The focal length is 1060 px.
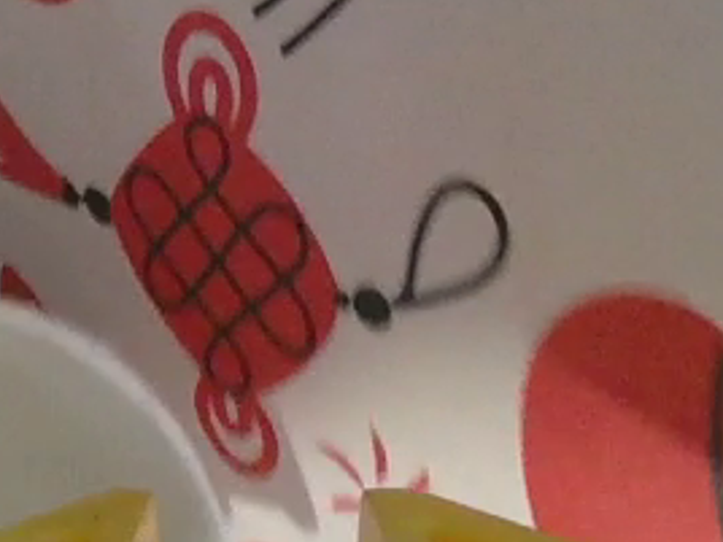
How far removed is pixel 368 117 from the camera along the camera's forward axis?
0.367ft

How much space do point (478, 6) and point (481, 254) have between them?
26 millimetres

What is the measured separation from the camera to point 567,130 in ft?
0.323

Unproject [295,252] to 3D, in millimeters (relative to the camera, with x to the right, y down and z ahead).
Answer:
(-8, -2, 127)

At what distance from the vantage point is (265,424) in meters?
0.145

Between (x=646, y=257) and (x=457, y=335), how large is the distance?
2.5 cm

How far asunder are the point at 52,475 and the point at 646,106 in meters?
0.091

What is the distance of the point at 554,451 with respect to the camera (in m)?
0.116

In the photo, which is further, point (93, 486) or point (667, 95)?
point (93, 486)

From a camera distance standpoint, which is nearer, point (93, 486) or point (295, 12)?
point (295, 12)

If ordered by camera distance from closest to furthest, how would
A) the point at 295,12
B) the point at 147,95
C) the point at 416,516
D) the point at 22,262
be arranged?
the point at 416,516
the point at 295,12
the point at 147,95
the point at 22,262

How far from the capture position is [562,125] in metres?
0.099

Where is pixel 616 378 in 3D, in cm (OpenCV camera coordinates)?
(2.4, 1.0, 10.7)

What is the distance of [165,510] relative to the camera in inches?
5.20

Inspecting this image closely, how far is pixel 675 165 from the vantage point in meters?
0.094

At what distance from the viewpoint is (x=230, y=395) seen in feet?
0.480

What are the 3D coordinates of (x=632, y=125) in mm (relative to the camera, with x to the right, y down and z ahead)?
(23, -13, 94)

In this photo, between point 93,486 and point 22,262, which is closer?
point 93,486

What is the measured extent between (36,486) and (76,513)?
6.3 centimetres

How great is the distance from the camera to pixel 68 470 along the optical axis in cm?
13.8

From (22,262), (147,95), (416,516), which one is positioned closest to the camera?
(416,516)
